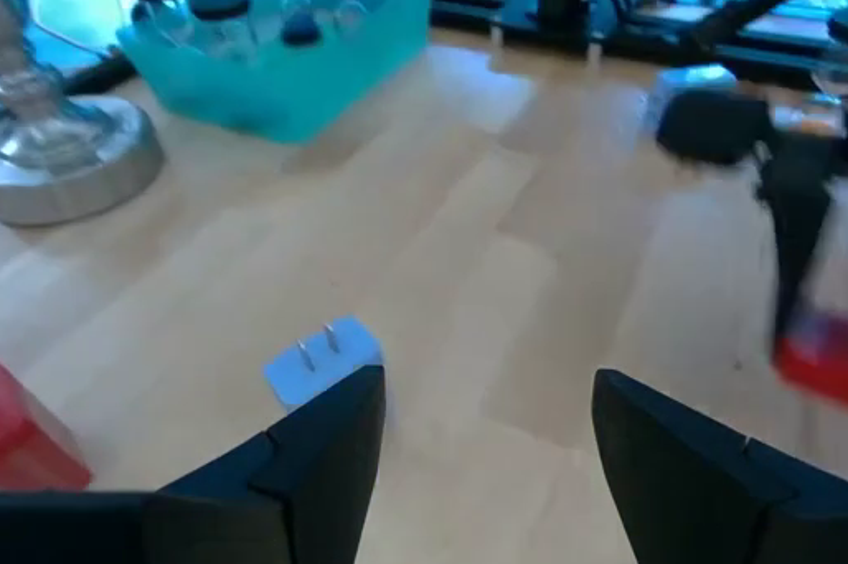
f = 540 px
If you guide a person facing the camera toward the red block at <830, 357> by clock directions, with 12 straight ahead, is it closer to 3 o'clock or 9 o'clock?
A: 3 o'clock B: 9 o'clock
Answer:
B
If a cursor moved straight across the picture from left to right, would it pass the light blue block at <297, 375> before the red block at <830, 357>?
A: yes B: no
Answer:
A
